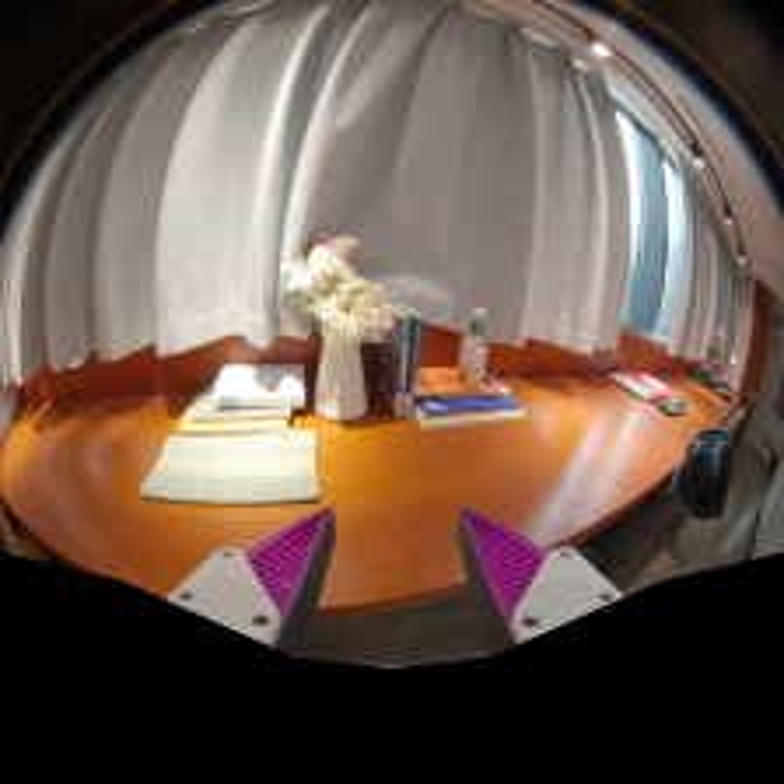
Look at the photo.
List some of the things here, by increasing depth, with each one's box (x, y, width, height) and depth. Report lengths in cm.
- light green cloth: [140, 430, 178, 74]; 51.5 cm
- white flower bouquet: [280, 234, 116, 109]; 54.2 cm
- white book: [189, 392, 101, 32]; 62.8 cm
- white vase: [315, 329, 53, 91]; 66.6 cm
- white book: [214, 364, 90, 46]; 66.7 cm
- clear spray bottle: [458, 308, 32, 77]; 74.2 cm
- blue book: [416, 396, 106, 20]; 75.2 cm
- orange book: [416, 368, 92, 28]; 80.8 cm
- red book: [609, 371, 59, 31]; 103.6 cm

